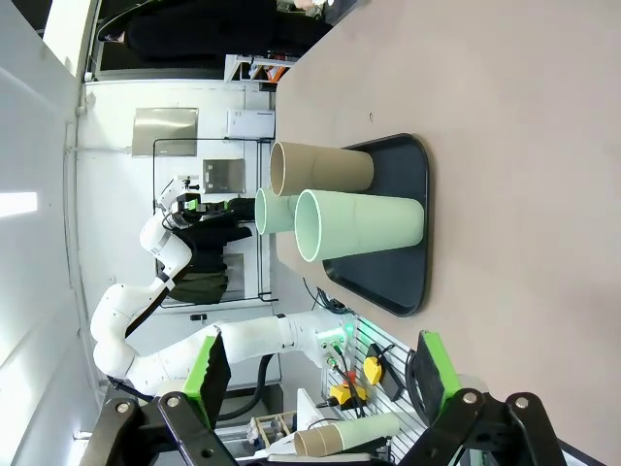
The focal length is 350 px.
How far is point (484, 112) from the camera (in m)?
0.342
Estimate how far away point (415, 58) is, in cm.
44.0
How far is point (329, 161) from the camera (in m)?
0.528
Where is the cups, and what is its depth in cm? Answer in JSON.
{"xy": [364, 226], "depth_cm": 40.9}
